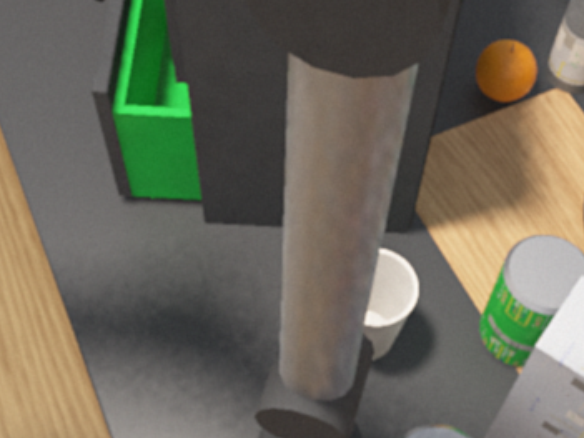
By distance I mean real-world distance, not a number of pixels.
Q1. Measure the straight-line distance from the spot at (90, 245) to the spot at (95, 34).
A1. 25.4 cm

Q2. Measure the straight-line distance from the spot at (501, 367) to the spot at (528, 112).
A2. 28.9 cm

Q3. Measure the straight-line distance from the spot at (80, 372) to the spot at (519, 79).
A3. 85.2 cm

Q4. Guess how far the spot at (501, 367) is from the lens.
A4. 82.2 cm

